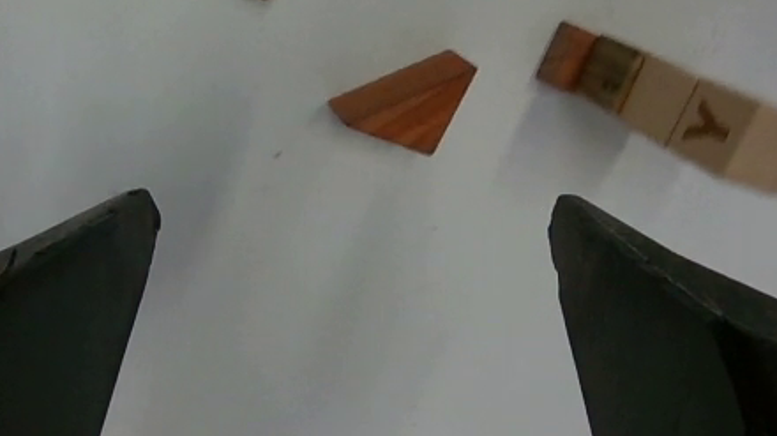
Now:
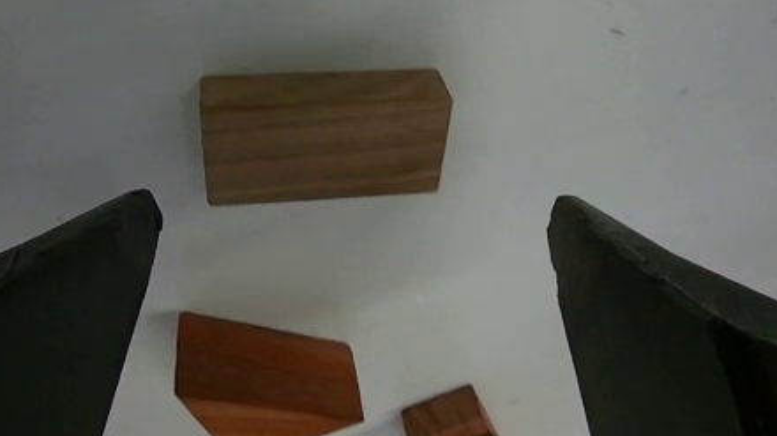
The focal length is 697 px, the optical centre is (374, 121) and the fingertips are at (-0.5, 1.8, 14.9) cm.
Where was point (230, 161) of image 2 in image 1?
out of view
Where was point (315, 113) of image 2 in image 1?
out of view
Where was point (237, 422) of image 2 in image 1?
[400, 121]
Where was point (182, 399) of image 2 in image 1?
[354, 127]
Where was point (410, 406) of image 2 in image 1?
[540, 67]
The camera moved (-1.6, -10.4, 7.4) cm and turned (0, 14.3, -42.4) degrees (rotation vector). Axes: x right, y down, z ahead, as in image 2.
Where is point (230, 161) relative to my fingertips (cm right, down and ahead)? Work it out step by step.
Same point in image 1: out of view, so can't triangulate
Estimated depth: about 16.5 cm
Right of the camera = (x - centre x) * depth / focal length = (230 - 374) * 16.5 / 697 = -3.4 cm
Down from the camera = (y - centre y) * depth / focal length = (161 - 121) * 16.5 / 697 = 0.9 cm
Offset = (right, down, depth) - fingertips = (-3.4, 0.9, 16.5) - (-0.5, 1.8, 14.9) = (-2.9, -0.9, 1.6) cm
Between the fingers? no
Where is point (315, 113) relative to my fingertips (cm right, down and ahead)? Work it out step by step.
Same point in image 1: out of view, so can't triangulate
Estimated depth: about 16.1 cm
Right of the camera = (x - centre x) * depth / focal length = (315 - 374) * 16.1 / 697 = -1.4 cm
Down from the camera = (y - centre y) * depth / focal length = (113 - 121) * 16.1 / 697 = -0.2 cm
Offset = (right, down, depth) - fingertips = (-1.4, -0.2, 16.1) - (-0.5, 1.8, 14.9) = (-0.9, -2.0, 1.2) cm
Between the fingers? no
